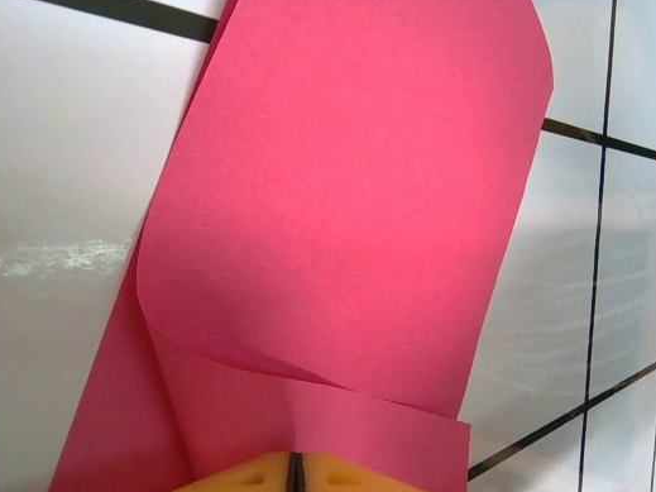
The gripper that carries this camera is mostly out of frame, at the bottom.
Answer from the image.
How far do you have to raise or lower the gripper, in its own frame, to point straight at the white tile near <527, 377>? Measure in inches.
down by 0.9
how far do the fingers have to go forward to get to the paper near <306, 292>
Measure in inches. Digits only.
0.6
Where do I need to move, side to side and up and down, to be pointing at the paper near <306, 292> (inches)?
right by 0.1, up by 1.2
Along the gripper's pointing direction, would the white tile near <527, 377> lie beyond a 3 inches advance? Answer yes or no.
No
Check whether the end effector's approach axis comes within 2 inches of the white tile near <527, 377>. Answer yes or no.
No
